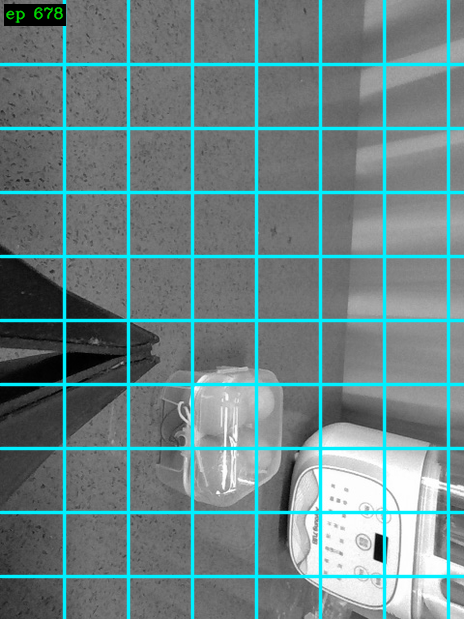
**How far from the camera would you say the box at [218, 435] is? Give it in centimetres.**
28.5 centimeters

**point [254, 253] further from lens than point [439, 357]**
No

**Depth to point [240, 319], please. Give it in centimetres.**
40.5 centimeters

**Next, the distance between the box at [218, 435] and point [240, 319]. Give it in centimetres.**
14.7 centimeters

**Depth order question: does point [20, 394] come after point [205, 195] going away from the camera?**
No

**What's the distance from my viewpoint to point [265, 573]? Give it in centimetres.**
49.6 centimeters

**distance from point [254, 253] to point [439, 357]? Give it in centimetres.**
43.8 centimeters

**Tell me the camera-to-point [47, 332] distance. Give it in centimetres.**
6.3 centimeters

